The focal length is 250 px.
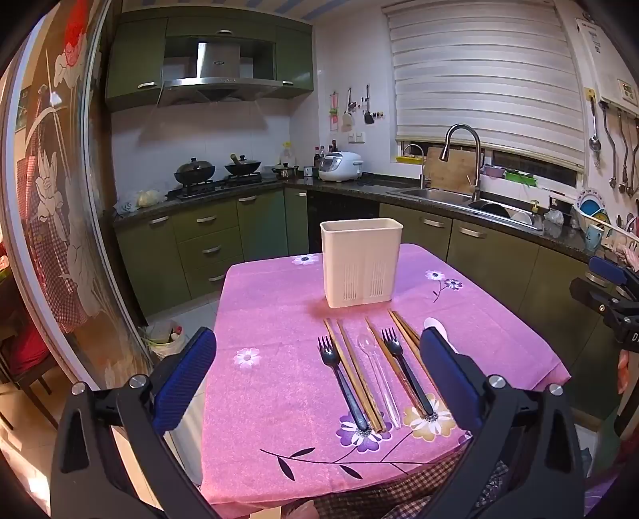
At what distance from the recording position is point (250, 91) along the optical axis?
1.597 meters

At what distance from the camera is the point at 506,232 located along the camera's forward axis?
0.747 meters

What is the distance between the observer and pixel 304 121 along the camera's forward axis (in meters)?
2.086

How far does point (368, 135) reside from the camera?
1733 millimetres

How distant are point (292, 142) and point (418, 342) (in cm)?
238.0

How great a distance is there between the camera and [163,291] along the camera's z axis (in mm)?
1441

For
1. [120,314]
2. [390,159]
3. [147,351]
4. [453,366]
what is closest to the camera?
[453,366]

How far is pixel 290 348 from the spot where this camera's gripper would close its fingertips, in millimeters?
268

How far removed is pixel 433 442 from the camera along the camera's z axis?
206mm

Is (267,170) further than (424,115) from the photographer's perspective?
Yes

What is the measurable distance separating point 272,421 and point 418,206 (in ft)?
3.423

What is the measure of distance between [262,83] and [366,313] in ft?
5.985

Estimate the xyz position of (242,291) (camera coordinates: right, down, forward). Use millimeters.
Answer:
(-170, 66, 539)

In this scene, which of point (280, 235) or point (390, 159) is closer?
point (390, 159)

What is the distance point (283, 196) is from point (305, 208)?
0.264 m

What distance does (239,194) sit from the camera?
1.609m

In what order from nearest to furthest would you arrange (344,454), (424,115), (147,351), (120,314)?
1. (344,454)
2. (120,314)
3. (147,351)
4. (424,115)

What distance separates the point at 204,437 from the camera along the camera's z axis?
22.0cm

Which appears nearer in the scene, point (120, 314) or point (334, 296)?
point (334, 296)

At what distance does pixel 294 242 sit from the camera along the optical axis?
1.955m

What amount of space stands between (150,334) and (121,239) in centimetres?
61.0

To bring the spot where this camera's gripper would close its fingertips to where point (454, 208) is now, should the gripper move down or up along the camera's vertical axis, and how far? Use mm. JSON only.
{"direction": "up", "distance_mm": 260}

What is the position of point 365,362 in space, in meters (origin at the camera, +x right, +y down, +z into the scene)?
(0.072, 0.149, 0.342)

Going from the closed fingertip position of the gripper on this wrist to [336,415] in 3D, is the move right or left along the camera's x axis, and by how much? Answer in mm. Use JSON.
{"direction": "right", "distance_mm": 24}

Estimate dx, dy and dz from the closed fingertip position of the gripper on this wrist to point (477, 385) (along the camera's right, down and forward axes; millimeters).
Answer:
(55, 8, -67)

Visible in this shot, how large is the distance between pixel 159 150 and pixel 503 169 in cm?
245.7

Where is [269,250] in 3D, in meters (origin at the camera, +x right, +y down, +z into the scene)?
(-0.378, -0.092, 1.939)
